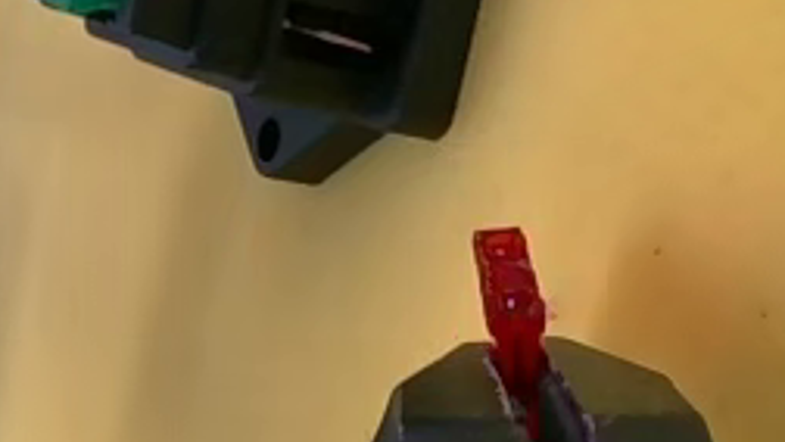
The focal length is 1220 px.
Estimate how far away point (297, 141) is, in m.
0.15
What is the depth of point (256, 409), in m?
0.16
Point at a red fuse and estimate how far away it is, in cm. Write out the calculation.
Location: (515, 312)
Opposite edges: (500, 231), (534, 412)
Size in pixels = √((534 − 500)² + (412 − 231)²) = 184 px
Real size ≈ 1.7 cm
Depth = focal length × real size / size in pixels = 1220 × 1.7 / 184 = 11.3 cm
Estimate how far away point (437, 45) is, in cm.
13.1
